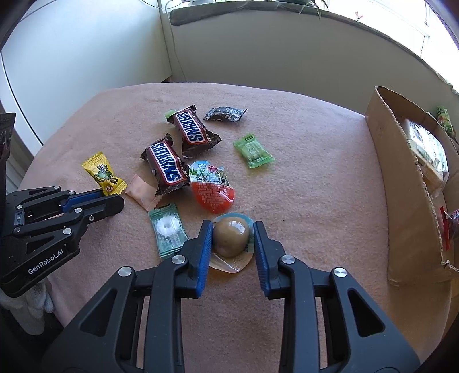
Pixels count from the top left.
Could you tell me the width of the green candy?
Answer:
Close to 23 mm.
